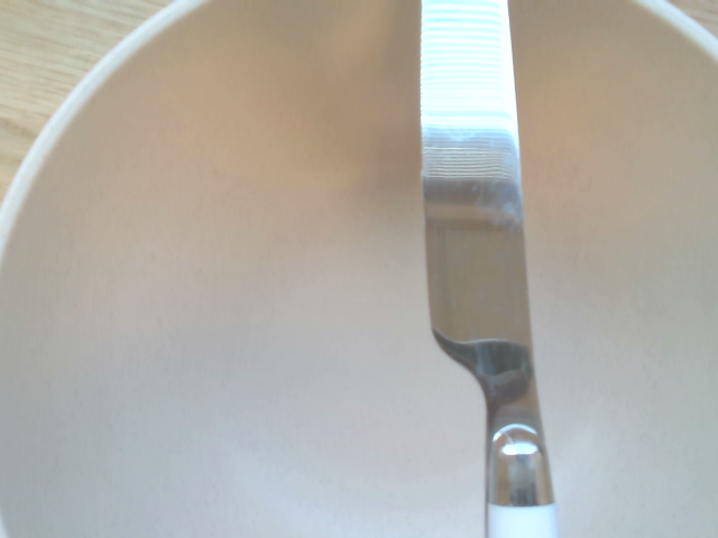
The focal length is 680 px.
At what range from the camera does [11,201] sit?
0.128m
